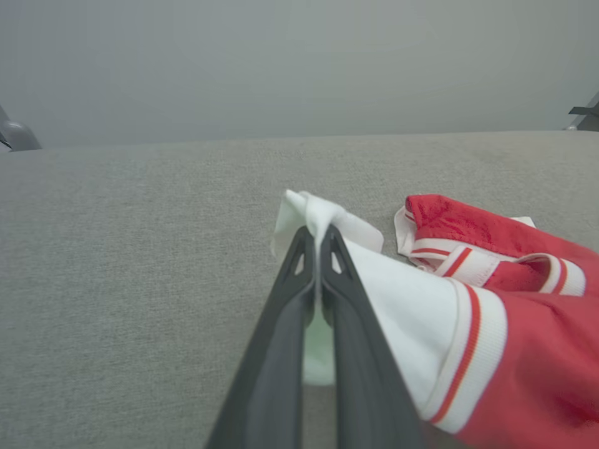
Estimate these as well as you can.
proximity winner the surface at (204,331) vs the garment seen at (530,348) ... the garment seen at (530,348)
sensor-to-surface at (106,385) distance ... 176 mm
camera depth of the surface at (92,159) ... 303 mm
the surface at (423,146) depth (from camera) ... 376 mm
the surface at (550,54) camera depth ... 546 mm
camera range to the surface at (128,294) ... 210 mm
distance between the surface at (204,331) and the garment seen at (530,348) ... 173 mm
